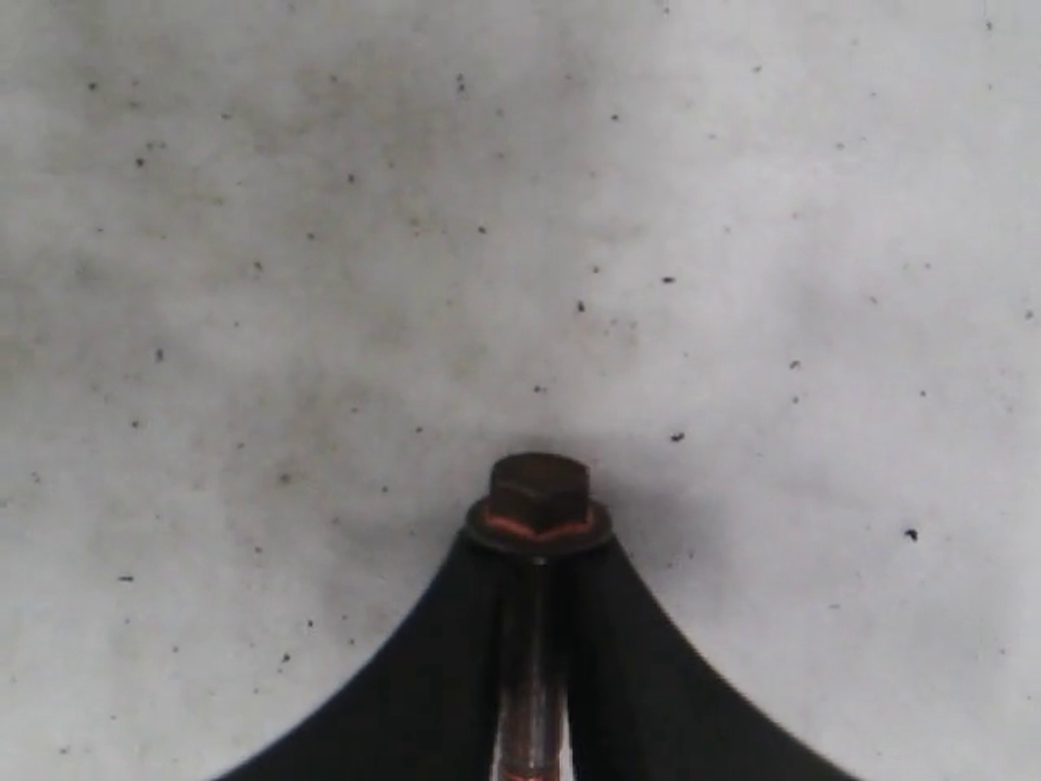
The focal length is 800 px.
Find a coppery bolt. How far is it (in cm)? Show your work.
Pixel: (540, 488)
Endpoints: (490, 493), (589, 493)
Size in pixels = 589 - 490 = 99 px
Physical size ~ 1.4 cm
Depth = focal length * physical size / size in pixels = 800 * 1.4 / 99 = 11.3 cm
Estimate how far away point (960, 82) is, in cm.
11.9
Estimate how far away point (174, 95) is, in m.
0.117
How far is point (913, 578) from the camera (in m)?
0.134
